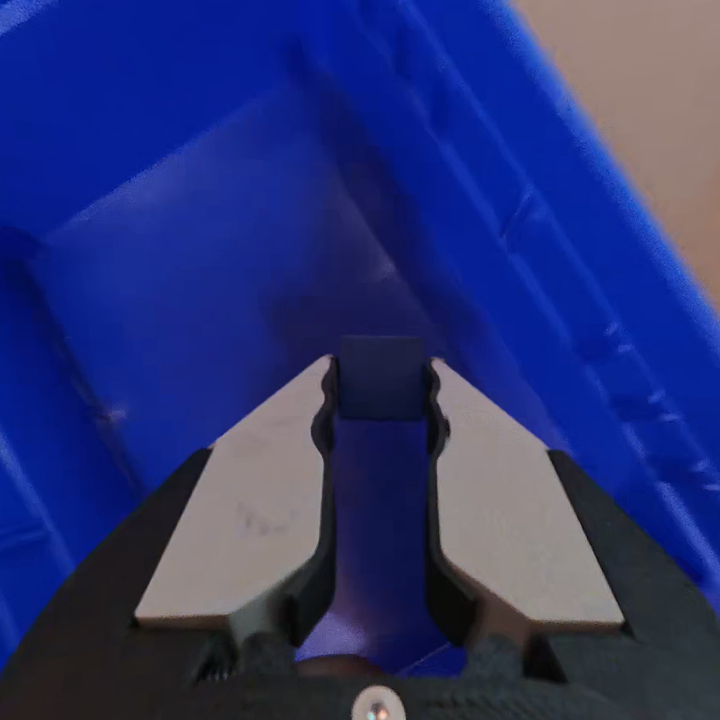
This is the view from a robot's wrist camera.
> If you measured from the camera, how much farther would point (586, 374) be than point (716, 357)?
approximately 5.1 centimeters
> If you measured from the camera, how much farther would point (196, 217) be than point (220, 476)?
approximately 14.2 centimeters
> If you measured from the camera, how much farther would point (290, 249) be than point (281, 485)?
approximately 13.8 centimeters
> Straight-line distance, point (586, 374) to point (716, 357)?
approximately 5.2 centimeters
